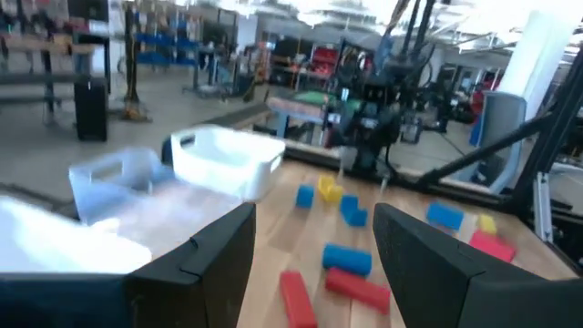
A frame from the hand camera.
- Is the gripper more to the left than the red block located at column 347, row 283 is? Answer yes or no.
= Yes
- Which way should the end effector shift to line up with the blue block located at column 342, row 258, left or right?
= right
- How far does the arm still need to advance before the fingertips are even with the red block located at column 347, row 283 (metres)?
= 0.189
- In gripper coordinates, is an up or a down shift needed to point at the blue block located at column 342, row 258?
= down
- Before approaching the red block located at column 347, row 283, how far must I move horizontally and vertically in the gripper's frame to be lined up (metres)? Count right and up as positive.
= (0.054, -0.198)
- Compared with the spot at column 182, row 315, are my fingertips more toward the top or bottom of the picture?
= Top
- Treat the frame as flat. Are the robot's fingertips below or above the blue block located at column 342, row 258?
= Above
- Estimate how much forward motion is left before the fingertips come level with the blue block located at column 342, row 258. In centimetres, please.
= 22.5
